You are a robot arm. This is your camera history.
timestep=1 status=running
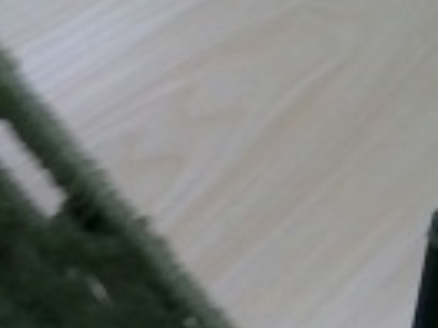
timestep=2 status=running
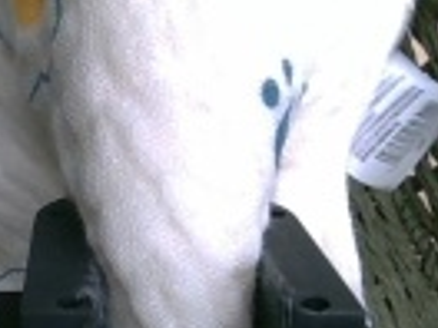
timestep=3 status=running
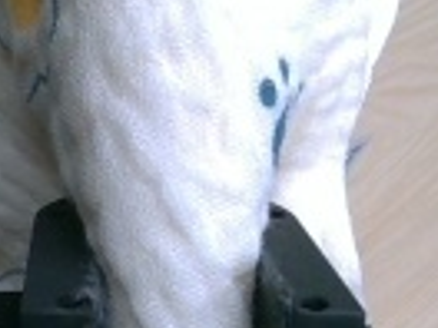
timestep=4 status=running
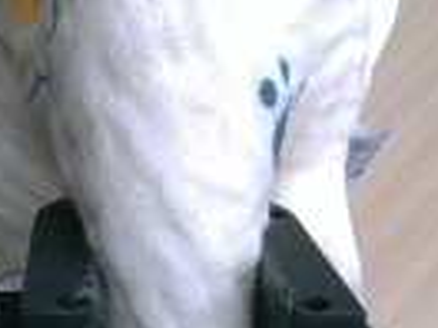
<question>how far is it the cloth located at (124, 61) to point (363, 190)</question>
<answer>36.8 centimetres</answer>
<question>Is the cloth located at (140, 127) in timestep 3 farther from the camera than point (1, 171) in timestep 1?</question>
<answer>no</answer>
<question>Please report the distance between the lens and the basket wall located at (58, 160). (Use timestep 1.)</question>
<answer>16.5 centimetres</answer>
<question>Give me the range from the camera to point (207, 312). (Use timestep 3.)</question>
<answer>8.4 centimetres</answer>
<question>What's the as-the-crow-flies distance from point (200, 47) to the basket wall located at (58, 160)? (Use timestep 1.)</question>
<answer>19.1 centimetres</answer>
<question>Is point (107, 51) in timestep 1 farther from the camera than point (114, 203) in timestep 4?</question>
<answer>yes</answer>
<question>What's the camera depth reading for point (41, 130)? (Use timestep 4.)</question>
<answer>9.9 centimetres</answer>
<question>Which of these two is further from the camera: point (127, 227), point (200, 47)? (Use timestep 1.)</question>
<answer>point (200, 47)</answer>
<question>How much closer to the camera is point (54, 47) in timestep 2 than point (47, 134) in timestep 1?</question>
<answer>7.7 centimetres</answer>
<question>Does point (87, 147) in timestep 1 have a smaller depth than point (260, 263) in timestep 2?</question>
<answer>no</answer>
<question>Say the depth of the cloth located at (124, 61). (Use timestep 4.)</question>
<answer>8.1 centimetres</answer>
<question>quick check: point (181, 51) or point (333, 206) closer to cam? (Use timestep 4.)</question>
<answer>point (181, 51)</answer>
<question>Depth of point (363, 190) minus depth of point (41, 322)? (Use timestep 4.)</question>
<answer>36.2 centimetres</answer>
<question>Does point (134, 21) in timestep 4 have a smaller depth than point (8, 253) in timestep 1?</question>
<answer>yes</answer>
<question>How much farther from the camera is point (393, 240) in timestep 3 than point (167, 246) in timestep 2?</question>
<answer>32.3 centimetres</answer>
